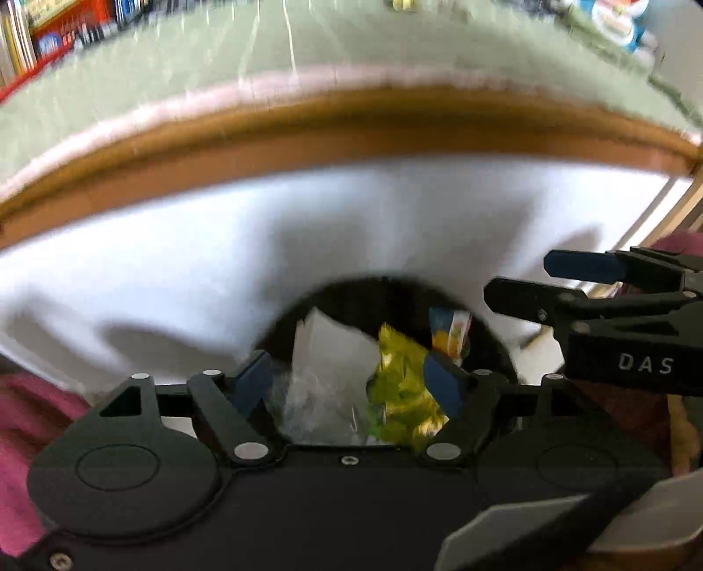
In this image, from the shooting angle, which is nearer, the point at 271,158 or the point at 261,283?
the point at 271,158

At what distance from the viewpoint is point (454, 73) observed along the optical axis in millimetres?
162

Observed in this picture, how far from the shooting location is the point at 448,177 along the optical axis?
280 millimetres

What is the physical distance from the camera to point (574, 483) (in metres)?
0.04

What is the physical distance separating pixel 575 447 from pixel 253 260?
32.0cm

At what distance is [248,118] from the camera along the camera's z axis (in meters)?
0.16

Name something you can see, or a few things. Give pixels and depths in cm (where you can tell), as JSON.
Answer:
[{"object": "white panel", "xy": [219, 246], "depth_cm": 30.2}, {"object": "dark round bin", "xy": [396, 295], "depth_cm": 40.1}, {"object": "orange-and-blue packet", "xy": [452, 329]}, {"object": "white paper scrap", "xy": [324, 342]}, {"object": "crumpled yellow-green wrapper", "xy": [400, 387]}]

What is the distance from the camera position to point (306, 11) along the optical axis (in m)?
0.28

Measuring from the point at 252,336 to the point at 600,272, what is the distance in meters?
0.44

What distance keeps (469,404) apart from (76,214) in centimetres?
29.9

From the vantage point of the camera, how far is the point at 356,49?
182 mm

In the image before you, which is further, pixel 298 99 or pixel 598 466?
pixel 298 99

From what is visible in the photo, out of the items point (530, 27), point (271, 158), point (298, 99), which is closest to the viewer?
point (298, 99)

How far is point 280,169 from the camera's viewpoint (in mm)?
217

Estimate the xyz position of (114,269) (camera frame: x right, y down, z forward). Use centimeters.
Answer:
(-25.6, -0.8, 29.2)

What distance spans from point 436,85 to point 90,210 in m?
0.27

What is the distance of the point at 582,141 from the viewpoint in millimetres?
219

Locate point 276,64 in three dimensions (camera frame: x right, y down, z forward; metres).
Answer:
(-0.045, -0.132, 0.170)
